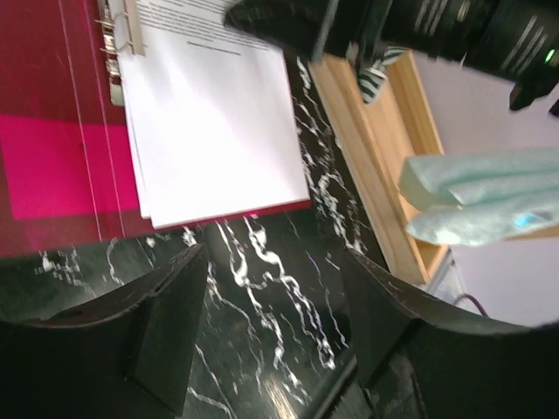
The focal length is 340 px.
Looking through the camera, the paper at (x=208, y=96) is about 35 cm away.
To center on the paper at (x=208, y=96), the arm must translate left.
